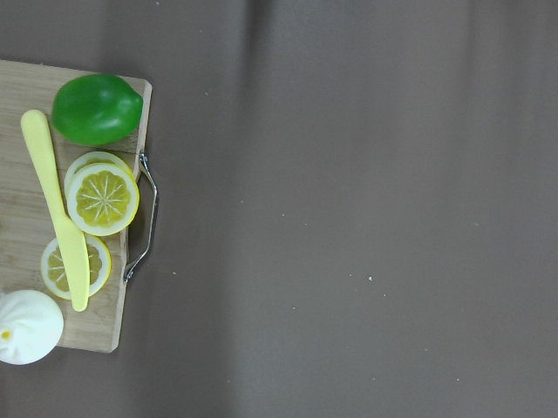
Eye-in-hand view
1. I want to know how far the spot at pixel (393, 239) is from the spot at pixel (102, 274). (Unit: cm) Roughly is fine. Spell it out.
twenty-six centimetres
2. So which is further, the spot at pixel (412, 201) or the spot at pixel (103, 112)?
the spot at pixel (412, 201)
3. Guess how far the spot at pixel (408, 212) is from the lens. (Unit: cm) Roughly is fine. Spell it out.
thirty-seven centimetres
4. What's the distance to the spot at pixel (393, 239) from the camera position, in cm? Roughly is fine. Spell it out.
thirty-seven centimetres
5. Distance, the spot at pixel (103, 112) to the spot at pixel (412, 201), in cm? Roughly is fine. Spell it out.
twenty-seven centimetres
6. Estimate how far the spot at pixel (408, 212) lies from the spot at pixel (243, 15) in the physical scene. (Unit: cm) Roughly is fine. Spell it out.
twenty-three centimetres
